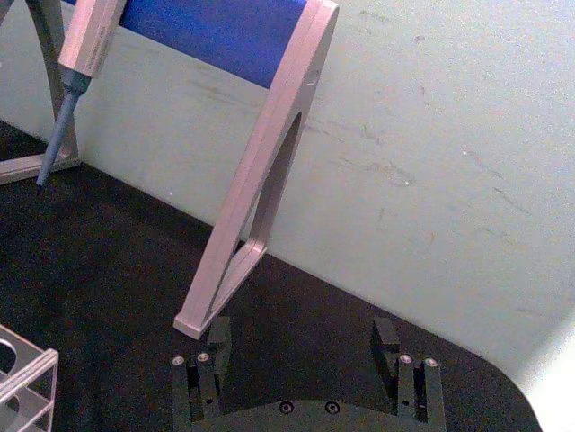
Question: Which one is closer up, the spot at (526, 57) or the spot at (240, 65)?
Answer: The nearer one is the spot at (240, 65).

Question: Quick one: depth of the spot at (314, 327), in cm?
Answer: 36.1 centimeters, roughly.

Question: Less than 70 centimeters between the lens and the spot at (199, 151)?
Answer: Yep

Question: Figure out whether the spot at (349, 383) or the spot at (47, 43) is nearer the camera.
Answer: It's the spot at (349, 383).

Question: What's the range from the camera to the spot at (378, 192), in cm?
Answer: The depth is 39.7 centimeters.

Question: How far off is the spot at (47, 43) from the spot at (526, 57), in cm?
Answer: Close to 47.4 centimeters.

